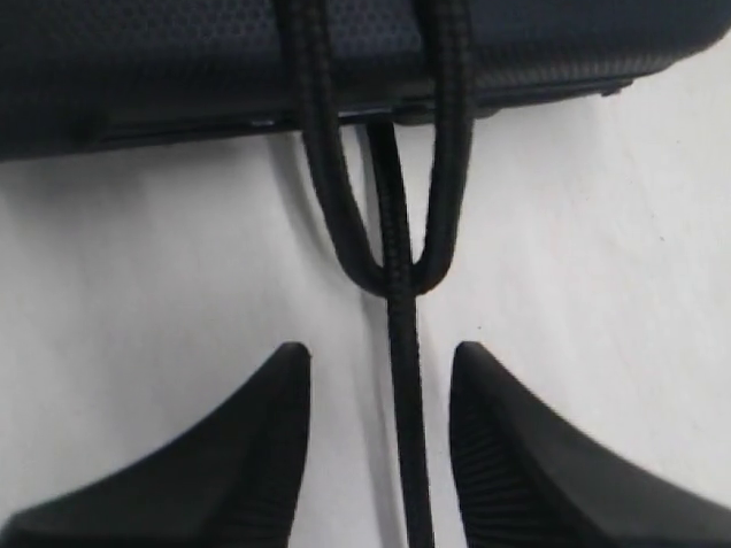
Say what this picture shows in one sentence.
Your open gripper is over a pale surface, with a thin black strip between its fingers and a dark, case-like object with a black loop at the top.
Tell me which of the surface at column 437, row 39 and the surface at column 615, row 282 is more distant from the lens. Reply in plain English.
The more distant is the surface at column 615, row 282.
Pick the farther one: the surface at column 217, row 282 or the surface at column 507, row 375. Reply in plain English.
The surface at column 217, row 282 is the more distant one.
Where along the depth axis is the case at column 172, row 56, counting from the camera? Reply in plain English.
It's 8.4 cm away.
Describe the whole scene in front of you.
A dark, textured object that looks like a case lies across the top of the view on a plain, pale surface. A black cord-like loop hangs down from it, and a thin black strip runs from beneath it towards the bottom of the view. The two dark fingers of your gripper reach in from the bottom corners, on either side of the strip.
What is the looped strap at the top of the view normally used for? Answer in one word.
Carrying
